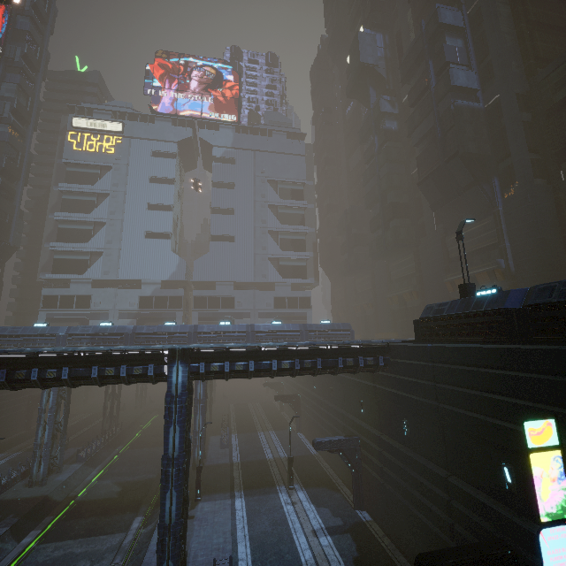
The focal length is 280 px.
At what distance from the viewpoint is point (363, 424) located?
69.8 ft

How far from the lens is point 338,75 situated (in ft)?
224

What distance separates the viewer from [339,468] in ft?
85.0

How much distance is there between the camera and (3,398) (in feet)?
124

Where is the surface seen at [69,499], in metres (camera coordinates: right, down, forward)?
(-17.86, 18.09, 23.67)

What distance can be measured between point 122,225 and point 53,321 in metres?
20.9

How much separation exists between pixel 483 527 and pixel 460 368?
6057mm

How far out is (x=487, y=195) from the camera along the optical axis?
89.2 ft

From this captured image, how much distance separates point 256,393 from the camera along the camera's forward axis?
67.6m

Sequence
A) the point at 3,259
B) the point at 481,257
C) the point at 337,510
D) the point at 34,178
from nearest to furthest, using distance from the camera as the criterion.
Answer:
the point at 337,510 → the point at 481,257 → the point at 3,259 → the point at 34,178

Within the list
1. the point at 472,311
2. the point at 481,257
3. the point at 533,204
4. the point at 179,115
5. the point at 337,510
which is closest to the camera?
the point at 472,311

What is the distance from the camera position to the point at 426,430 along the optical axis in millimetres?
14742

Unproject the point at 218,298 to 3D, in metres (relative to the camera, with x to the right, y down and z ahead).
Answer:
(-12.74, 3.08, 56.25)

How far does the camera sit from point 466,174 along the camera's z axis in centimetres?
2773

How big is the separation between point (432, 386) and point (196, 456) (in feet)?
79.2

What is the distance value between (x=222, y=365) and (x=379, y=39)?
5535cm

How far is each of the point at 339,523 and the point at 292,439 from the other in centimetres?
1679

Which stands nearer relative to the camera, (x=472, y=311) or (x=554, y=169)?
(x=472, y=311)

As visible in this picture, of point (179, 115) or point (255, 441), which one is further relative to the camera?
point (179, 115)

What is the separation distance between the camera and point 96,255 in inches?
2116

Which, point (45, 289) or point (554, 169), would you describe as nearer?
point (554, 169)

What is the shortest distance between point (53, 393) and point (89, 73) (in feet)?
286

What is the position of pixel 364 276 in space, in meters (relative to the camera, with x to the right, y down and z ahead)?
(15.05, -1.22, 52.06)
